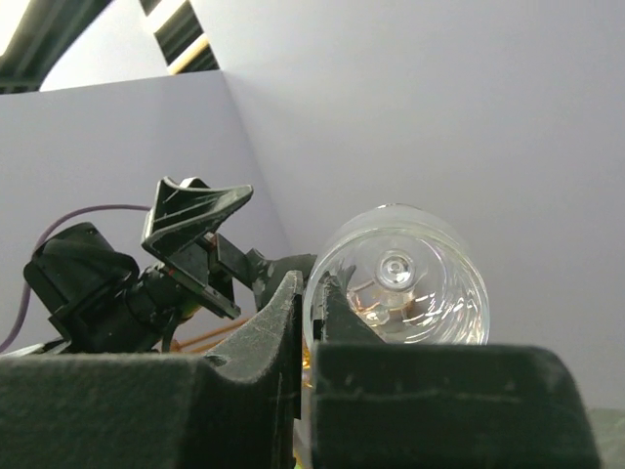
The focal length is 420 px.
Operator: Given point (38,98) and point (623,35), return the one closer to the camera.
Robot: Point (623,35), by the look of it.
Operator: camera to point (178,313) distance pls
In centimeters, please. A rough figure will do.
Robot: Estimated at 37cm.
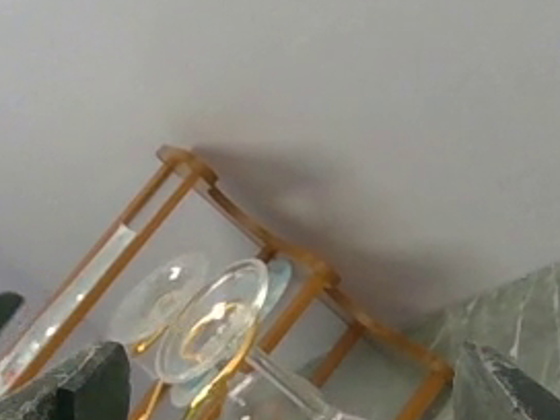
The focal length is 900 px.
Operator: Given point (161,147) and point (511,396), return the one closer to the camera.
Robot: Point (511,396), by the look of it.
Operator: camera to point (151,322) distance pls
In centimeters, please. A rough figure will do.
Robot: Estimated at 48cm.
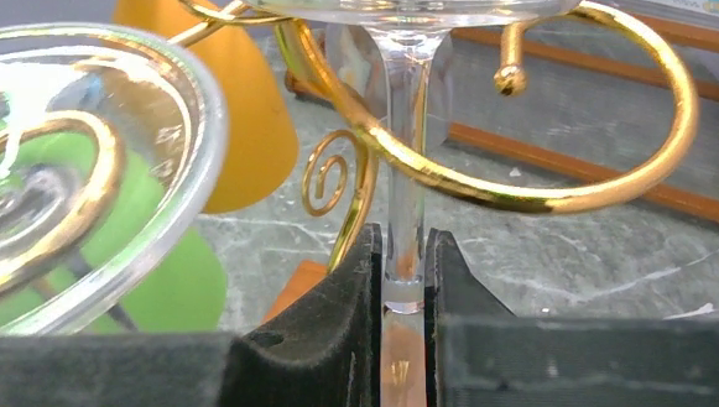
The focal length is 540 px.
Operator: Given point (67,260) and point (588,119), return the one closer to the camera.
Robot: Point (67,260), by the look of it.
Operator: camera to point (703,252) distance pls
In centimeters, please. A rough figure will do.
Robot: Estimated at 43cm.
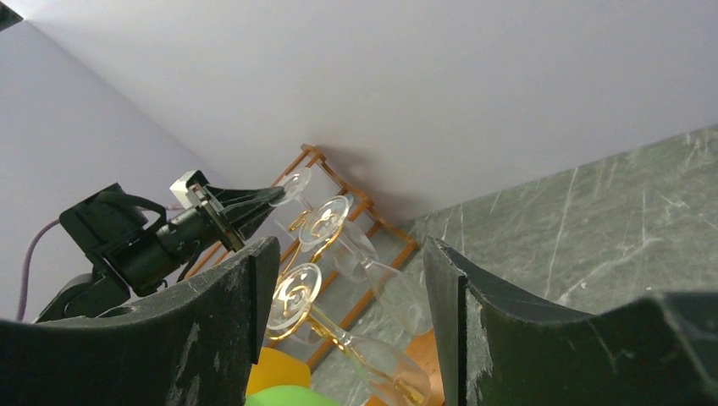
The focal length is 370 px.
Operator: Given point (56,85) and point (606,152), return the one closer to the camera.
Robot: Point (606,152), by the look of it.
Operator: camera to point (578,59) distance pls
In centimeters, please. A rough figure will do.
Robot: Estimated at 55cm.
